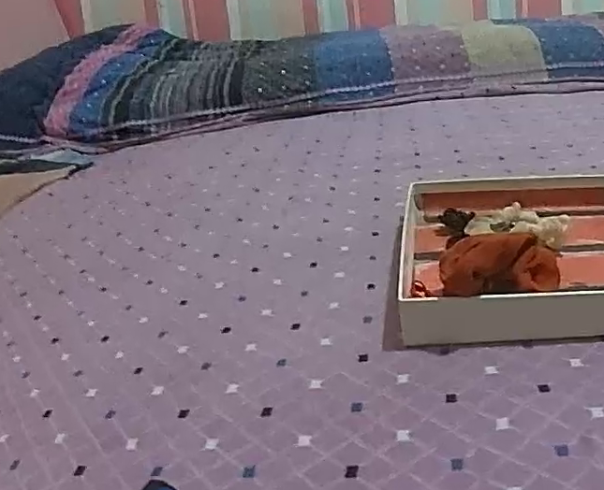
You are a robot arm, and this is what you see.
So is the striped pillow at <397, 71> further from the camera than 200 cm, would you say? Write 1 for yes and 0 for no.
0
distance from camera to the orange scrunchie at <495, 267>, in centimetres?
33.7 cm.
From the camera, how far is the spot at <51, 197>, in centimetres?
95.4 cm.
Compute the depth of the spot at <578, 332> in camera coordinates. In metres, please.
Roughly 0.333 m.
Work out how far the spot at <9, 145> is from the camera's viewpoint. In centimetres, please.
The depth is 133.1 cm.
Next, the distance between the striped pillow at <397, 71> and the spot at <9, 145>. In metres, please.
Approximately 0.963 m.
